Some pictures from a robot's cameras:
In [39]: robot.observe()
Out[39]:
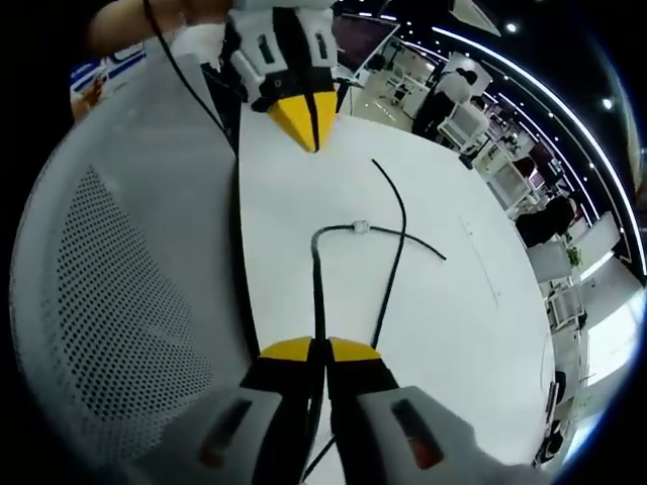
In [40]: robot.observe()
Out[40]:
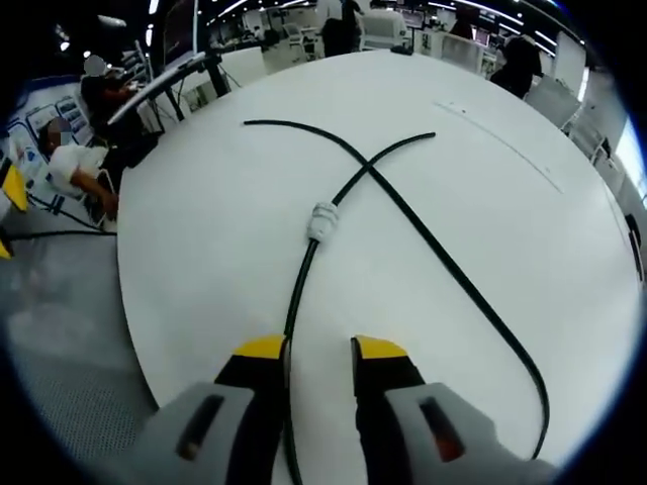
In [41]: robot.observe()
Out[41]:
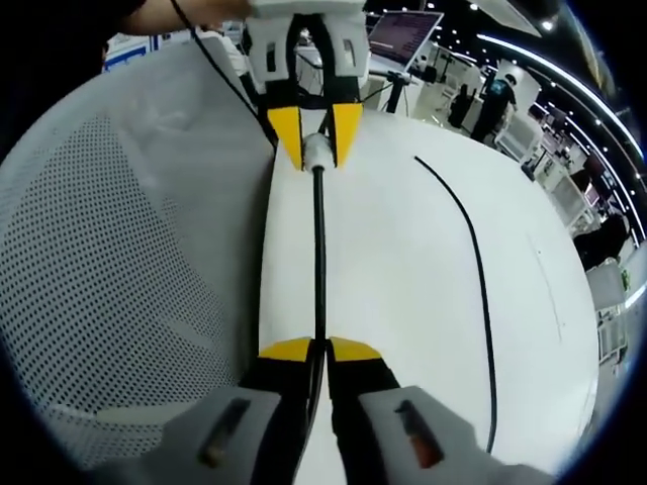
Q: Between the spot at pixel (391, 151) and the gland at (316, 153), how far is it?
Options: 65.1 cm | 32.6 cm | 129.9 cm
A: 32.6 cm
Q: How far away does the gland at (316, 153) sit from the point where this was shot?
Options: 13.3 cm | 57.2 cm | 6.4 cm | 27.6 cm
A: 13.3 cm
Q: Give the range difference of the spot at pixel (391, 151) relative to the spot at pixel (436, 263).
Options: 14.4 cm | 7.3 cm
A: 14.4 cm
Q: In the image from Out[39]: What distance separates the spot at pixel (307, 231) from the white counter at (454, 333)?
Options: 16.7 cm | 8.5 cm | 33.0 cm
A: 33.0 cm
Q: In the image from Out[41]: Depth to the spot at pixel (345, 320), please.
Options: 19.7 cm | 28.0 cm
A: 19.7 cm
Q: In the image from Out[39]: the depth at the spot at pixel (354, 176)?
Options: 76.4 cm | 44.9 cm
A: 44.9 cm
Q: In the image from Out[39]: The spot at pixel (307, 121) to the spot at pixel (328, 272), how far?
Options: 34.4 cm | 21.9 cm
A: 21.9 cm
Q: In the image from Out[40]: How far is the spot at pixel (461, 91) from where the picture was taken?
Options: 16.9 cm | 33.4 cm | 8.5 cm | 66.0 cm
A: 33.4 cm
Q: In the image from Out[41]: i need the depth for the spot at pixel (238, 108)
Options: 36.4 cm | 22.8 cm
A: 22.8 cm
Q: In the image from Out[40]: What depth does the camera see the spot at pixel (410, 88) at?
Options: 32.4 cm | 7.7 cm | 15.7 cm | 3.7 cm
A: 32.4 cm
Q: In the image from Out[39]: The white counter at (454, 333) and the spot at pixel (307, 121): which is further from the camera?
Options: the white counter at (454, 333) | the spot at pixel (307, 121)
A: the white counter at (454, 333)
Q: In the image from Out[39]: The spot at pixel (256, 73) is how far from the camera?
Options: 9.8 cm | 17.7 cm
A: 9.8 cm
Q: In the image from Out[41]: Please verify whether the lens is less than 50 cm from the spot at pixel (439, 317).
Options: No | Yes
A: Yes
